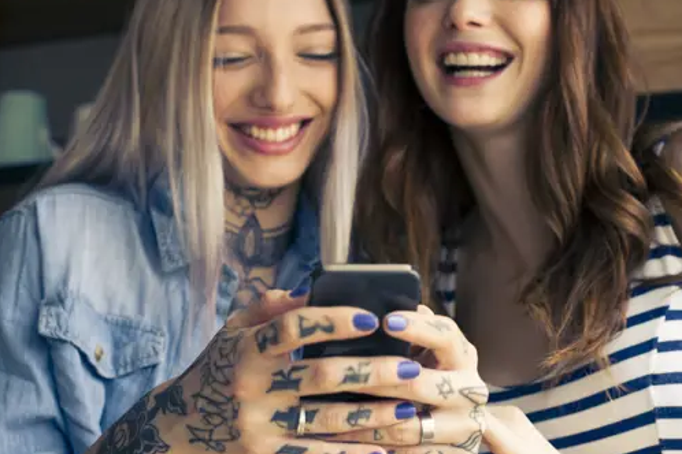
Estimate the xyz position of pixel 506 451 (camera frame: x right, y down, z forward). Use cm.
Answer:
(16, 21, 95)

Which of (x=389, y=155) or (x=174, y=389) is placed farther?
(x=389, y=155)

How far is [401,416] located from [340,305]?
0.11 meters

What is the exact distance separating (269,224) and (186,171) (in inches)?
5.7

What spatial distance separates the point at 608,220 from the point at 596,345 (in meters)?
0.15

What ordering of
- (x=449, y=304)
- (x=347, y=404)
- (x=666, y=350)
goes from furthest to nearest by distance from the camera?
(x=449, y=304) > (x=666, y=350) > (x=347, y=404)

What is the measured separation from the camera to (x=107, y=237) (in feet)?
3.73

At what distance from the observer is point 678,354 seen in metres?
1.07

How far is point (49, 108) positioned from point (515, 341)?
1.28 metres

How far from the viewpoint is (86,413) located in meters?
1.04

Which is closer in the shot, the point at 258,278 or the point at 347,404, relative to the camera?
the point at 347,404

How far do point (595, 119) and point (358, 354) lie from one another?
53 cm

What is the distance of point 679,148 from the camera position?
3.71 feet

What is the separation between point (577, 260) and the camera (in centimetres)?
115

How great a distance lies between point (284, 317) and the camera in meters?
0.75

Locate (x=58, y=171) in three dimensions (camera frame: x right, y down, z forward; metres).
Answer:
(-0.34, -0.07, 1.18)

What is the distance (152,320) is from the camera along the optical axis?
1.13 m

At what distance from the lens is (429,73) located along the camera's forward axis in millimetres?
1158

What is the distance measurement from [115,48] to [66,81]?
13 cm

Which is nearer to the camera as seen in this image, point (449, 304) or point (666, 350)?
point (666, 350)

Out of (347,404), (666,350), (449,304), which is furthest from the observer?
(449,304)

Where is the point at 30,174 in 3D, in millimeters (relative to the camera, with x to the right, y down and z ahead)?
(-505, -86, 1618)

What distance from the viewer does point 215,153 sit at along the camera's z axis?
3.78ft
